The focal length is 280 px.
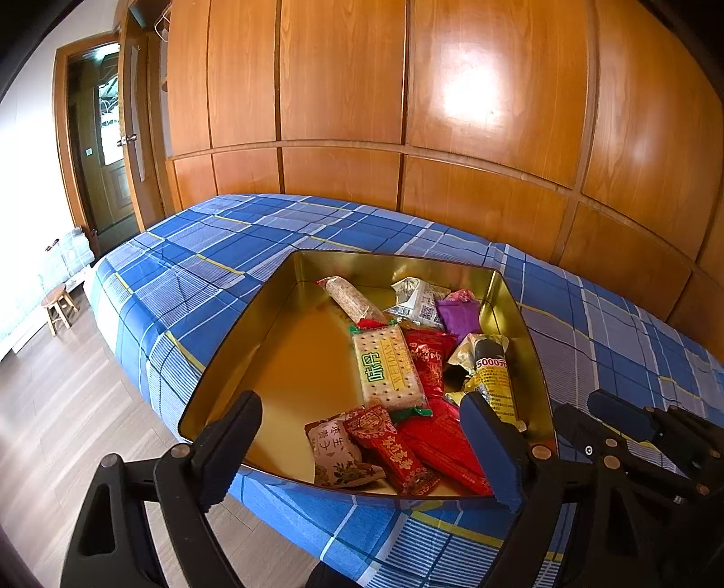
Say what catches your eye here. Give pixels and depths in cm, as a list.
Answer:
- red-and-gold bar (391, 447): 18.2 cm
- long grainy roll (353, 299): 30.2 cm
- cracker pack (388, 369): 23.9 cm
- white printed pouch (418, 300): 29.7 cm
- yellow-and-black packet (490, 382): 20.9 cm
- pale floral packet (337, 450): 17.3 cm

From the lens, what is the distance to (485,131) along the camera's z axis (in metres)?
0.421

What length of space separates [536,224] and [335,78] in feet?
1.863

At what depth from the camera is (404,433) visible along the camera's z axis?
0.670ft

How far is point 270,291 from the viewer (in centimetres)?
30.3

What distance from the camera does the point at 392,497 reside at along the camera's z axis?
130 millimetres

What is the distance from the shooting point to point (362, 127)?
0.541 m

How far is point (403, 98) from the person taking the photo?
45.7cm

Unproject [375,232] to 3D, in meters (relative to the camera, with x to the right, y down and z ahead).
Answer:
(0.030, -0.156, 0.512)

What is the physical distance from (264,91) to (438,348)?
0.824 meters

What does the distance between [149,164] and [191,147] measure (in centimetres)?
150.7

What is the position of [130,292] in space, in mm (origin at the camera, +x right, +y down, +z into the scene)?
(-409, -41, 370)

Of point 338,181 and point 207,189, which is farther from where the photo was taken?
point 207,189

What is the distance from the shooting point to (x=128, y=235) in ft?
8.173

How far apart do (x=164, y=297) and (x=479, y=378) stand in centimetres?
43.7

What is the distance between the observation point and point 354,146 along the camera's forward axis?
0.583 m

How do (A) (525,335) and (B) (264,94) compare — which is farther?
(B) (264,94)
